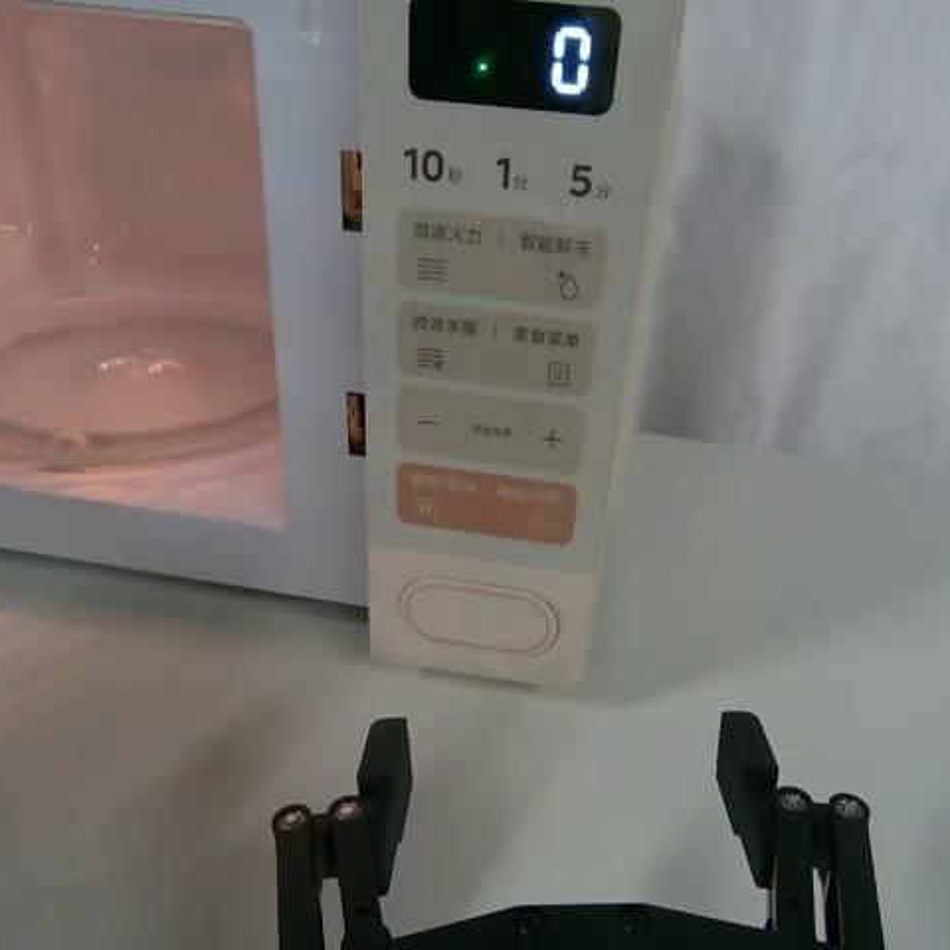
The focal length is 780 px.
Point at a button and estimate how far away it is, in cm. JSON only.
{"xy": [475, 620], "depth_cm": 27.9}
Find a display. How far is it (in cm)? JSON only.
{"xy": [569, 60], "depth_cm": 19.3}
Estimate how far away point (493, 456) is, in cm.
24.6
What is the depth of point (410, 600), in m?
0.278
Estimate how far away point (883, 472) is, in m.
0.505
